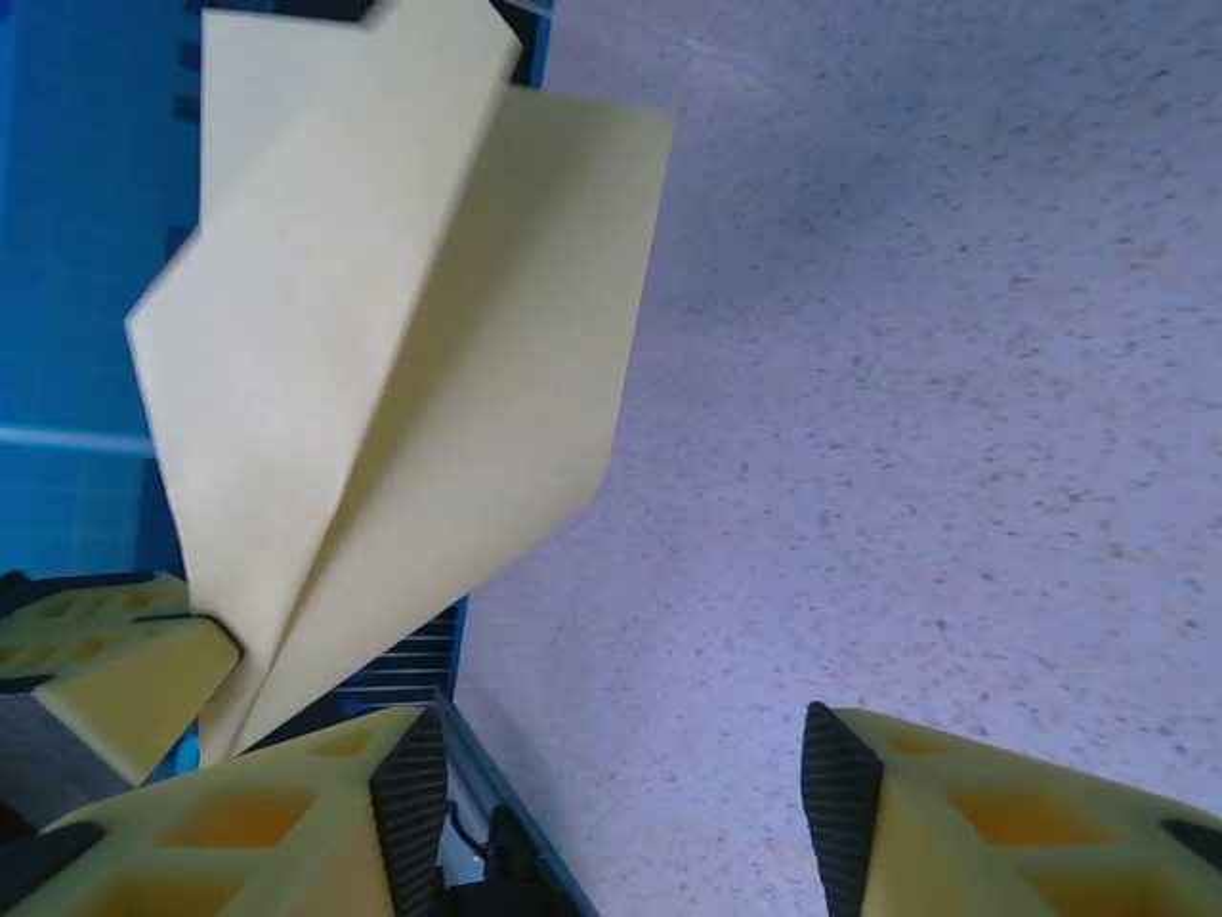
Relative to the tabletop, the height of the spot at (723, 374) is 0 millimetres.
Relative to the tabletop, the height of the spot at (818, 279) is 0 millimetres.
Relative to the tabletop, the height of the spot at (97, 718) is 263 millimetres.
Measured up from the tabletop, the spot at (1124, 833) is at 180 millimetres.
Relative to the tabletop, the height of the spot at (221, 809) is 243 millimetres.
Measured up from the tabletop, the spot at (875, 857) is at 187 millimetres.
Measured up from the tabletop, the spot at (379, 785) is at 230 millimetres.
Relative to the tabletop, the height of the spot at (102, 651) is 265 millimetres.
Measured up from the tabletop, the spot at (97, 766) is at 263 millimetres.
